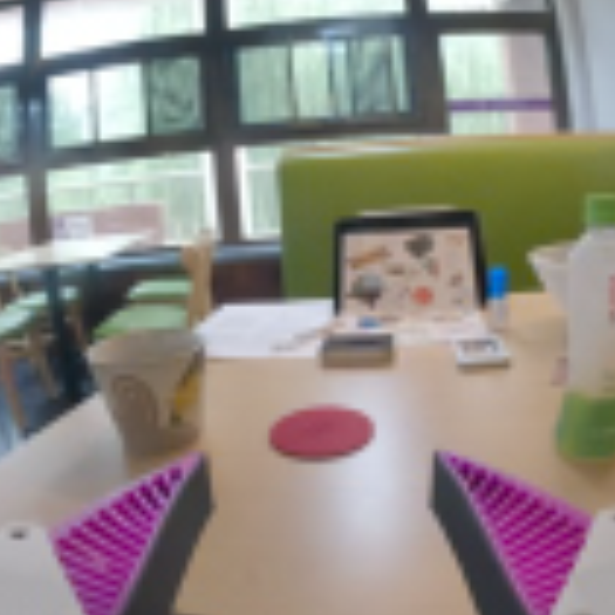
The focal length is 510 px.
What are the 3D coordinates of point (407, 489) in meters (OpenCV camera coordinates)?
(0.069, 0.128, 0.340)

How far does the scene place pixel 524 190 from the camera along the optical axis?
51.10 inches

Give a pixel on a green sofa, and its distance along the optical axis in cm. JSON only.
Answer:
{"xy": [483, 190], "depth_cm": 132.3}

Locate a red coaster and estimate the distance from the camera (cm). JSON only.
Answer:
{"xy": [325, 436], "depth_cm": 42.6}

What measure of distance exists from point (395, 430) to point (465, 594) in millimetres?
209

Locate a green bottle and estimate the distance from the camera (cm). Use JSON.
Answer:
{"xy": [606, 272], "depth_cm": 29.8}

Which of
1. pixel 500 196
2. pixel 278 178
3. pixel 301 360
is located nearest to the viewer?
pixel 301 360

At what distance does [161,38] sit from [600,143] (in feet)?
9.261

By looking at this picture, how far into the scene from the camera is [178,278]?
3.081 meters

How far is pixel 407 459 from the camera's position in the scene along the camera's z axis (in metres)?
0.379

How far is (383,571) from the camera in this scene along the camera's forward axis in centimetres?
25.7

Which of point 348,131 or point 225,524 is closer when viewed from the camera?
point 225,524

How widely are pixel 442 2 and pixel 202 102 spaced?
1.729 meters

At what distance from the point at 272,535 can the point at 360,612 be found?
3.49 inches

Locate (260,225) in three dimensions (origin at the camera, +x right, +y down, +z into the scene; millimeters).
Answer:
(-314, -544, 3383)

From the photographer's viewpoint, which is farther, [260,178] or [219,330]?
[260,178]

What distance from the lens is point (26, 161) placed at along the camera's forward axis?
306.2cm

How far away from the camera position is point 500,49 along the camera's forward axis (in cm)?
289.2

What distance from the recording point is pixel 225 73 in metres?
3.040

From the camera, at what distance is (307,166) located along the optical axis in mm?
1406
